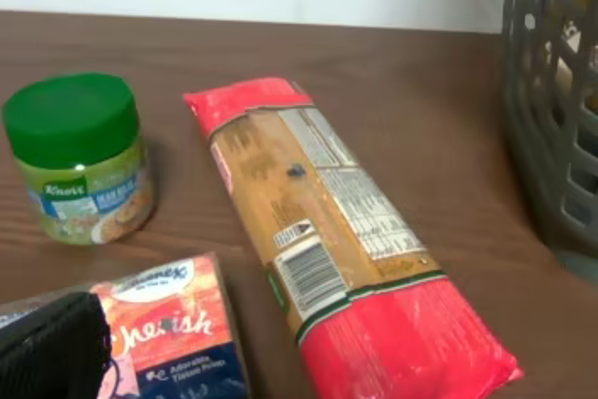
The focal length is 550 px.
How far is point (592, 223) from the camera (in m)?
0.292
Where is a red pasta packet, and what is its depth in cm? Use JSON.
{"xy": [406, 359], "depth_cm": 23.9}
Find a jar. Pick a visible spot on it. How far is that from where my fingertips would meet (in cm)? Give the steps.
Where the fingertips would meet: at (365, 325), depth ~ 9.5 cm
Jar: at (70, 112), depth ~ 29.0 cm
Forward = object depth - fingertip depth = 29.0 - 9.5 = 19.5 cm
Right of the fingertips ~ -15.8 cm
Down from the fingertips ~ -4.3 cm
Straight-line distance = sqrt(forward**2 + right**2 + down**2) = sqrt(19.5**2 + (-15.8)**2 + (-4.3)**2) = 25.5 cm
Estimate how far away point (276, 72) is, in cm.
51.8
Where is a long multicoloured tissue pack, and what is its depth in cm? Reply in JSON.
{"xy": [175, 391], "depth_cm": 20.0}
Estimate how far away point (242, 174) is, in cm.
34.9
